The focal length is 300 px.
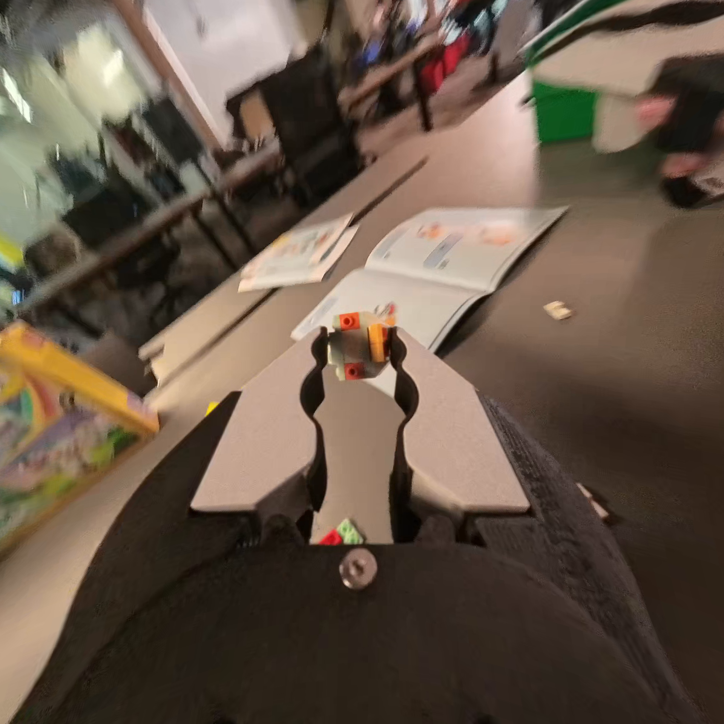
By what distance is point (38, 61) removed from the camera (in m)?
3.899

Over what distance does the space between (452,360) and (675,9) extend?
0.217 meters

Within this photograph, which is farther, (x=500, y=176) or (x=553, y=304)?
(x=500, y=176)

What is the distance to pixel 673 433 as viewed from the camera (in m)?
0.147

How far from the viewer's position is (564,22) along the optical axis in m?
0.359

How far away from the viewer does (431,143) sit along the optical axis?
1.935 ft

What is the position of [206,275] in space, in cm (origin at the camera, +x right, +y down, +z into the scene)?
(-156.2, -87.1, 305.9)

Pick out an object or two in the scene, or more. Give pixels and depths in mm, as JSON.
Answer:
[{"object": "open instruction booklet", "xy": [450, 266], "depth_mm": 294}, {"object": "small lego assembly", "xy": [352, 347], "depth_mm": 145}, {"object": "yellow lego box", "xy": [59, 423], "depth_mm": 271}, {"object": "green brick", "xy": [350, 534], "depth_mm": 173}]

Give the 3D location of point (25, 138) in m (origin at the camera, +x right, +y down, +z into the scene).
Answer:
(-4.588, -3.043, 4.137)

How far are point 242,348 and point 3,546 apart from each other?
288mm

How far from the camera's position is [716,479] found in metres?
0.130

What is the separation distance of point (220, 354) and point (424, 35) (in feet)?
19.166

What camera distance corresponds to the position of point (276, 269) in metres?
0.472

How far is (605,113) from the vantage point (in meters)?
0.185

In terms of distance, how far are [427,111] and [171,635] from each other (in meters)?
3.933

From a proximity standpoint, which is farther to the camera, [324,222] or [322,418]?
[324,222]

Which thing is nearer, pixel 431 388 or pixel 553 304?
pixel 431 388

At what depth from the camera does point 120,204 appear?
242.7 cm
